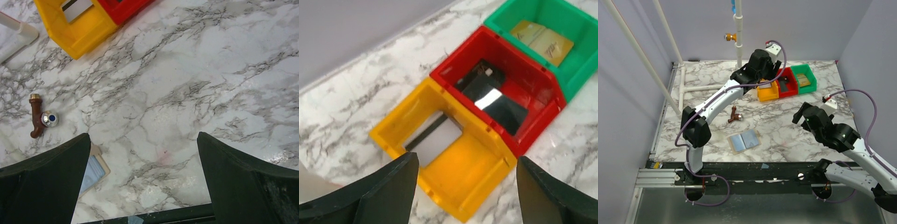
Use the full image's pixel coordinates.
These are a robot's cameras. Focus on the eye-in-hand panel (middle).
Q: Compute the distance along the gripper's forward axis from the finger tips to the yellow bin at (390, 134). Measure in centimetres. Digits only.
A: 16.1
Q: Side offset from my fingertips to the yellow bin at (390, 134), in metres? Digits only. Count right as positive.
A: -0.119
